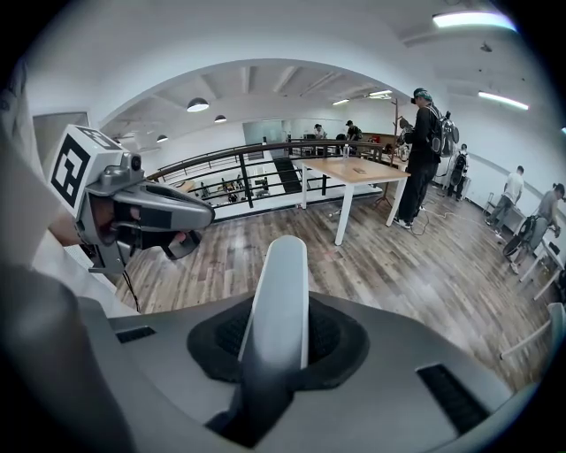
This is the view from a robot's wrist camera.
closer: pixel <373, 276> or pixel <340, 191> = pixel <373, 276>
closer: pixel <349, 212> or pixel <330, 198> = pixel <349, 212>
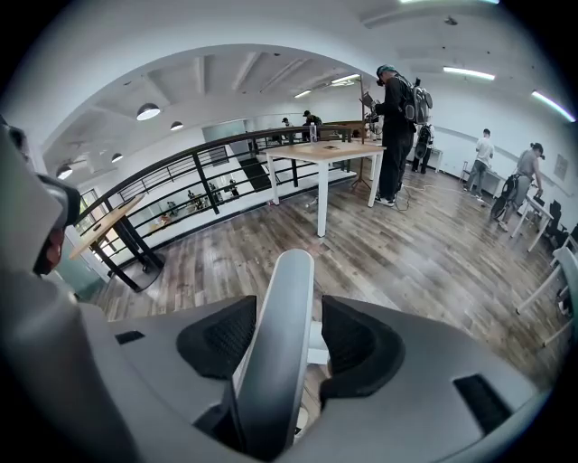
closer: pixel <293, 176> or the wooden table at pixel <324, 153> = the wooden table at pixel <324, 153>
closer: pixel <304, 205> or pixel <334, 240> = pixel <334, 240>
